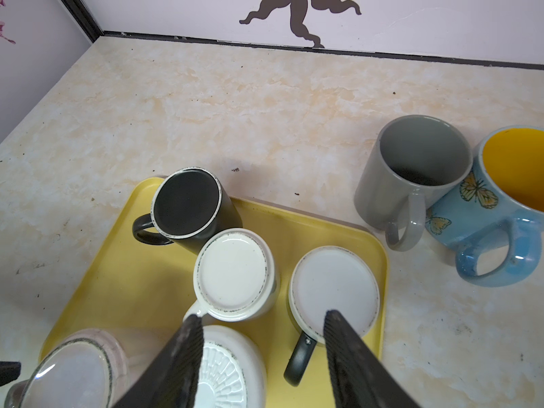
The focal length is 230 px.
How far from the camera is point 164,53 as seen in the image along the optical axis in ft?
1.712

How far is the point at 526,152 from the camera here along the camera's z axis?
9.05 inches

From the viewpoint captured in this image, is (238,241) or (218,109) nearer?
(238,241)

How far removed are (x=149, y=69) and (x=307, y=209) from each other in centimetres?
48.1

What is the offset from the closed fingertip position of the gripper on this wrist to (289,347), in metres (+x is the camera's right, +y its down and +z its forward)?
(0.024, 0.104, 0.168)

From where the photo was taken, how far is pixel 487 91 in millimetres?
379

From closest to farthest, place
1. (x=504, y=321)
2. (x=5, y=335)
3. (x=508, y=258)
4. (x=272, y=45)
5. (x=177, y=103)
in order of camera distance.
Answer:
1. (x=508, y=258)
2. (x=504, y=321)
3. (x=5, y=335)
4. (x=177, y=103)
5. (x=272, y=45)

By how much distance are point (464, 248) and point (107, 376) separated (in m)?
0.347

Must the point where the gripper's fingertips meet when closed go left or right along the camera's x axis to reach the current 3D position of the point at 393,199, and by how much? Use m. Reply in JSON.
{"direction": "right", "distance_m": 0.128}

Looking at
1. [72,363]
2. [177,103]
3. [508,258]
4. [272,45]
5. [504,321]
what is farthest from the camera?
[272,45]

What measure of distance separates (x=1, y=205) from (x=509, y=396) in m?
0.749

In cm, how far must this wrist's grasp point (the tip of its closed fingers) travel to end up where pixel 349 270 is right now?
11.8

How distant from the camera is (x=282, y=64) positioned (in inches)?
18.10

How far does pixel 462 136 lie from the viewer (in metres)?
0.221

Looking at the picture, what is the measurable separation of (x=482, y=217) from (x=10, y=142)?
79.7 centimetres

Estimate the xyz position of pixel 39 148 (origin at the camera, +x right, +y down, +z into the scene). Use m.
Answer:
(-0.473, -0.105, 0.438)

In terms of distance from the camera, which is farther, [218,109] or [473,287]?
[218,109]

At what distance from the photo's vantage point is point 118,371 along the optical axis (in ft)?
0.554

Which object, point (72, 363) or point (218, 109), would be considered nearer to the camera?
point (72, 363)

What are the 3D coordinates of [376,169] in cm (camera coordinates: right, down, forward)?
(10.5, -3.4, 23.5)

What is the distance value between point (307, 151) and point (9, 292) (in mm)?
490

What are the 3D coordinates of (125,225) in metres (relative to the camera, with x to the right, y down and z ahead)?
(-0.227, 0.031, 0.346)

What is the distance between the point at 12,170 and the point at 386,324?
2.239ft

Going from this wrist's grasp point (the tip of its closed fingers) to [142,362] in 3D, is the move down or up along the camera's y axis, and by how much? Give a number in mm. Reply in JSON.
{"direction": "down", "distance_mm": 78}

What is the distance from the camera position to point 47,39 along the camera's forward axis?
531 mm

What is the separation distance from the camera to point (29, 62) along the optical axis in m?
0.512

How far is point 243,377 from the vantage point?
0.183 meters
